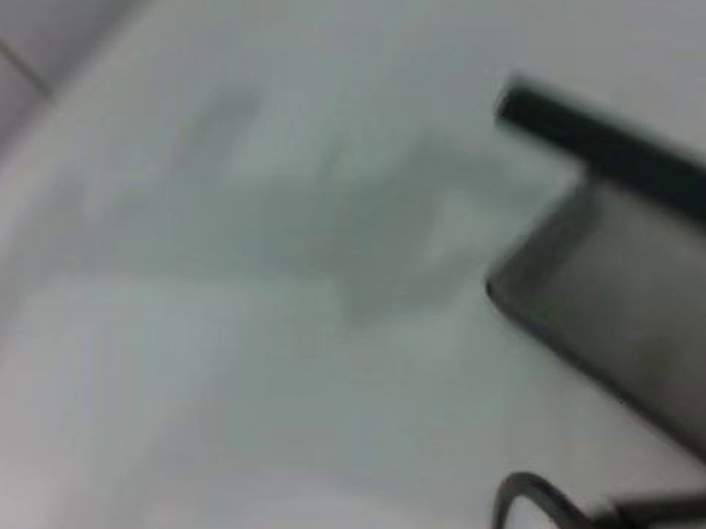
Let me know the depth of the case at (672, 299). Answer in millimeters. Format: JSON
Answer: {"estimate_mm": 321}
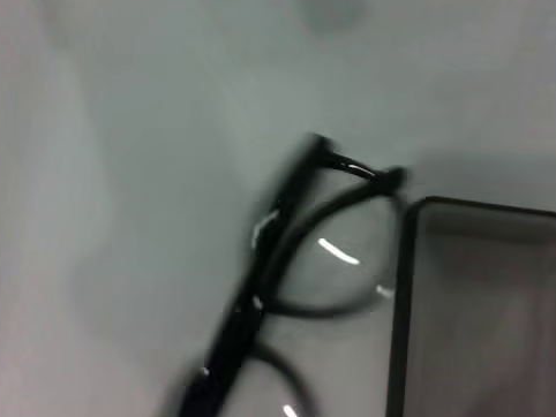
Let me know the depth of point (200, 397). Answer in millimeters. Format: JSON
Answer: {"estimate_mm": 242}
